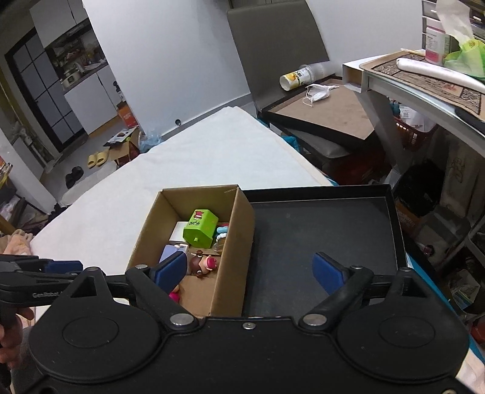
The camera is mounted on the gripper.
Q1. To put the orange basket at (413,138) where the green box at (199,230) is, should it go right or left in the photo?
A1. left

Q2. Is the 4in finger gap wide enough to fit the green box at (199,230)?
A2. yes

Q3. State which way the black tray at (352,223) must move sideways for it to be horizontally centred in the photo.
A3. left

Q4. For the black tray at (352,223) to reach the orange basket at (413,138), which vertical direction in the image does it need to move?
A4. up

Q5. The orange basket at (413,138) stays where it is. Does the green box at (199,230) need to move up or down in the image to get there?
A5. up

